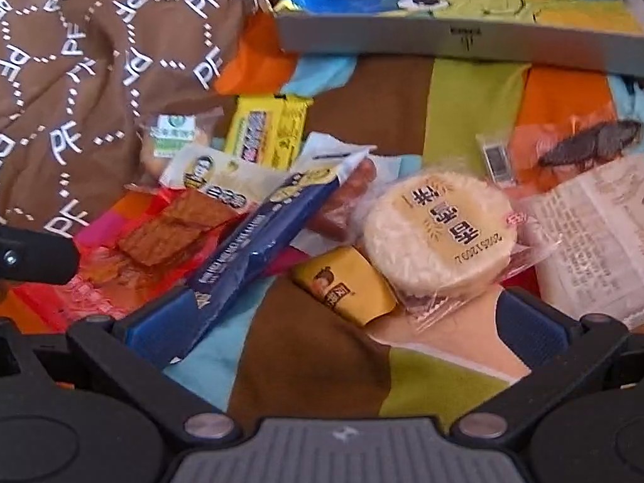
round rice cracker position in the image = [440, 235]
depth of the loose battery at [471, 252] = Not found
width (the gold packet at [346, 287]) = 3 centimeters
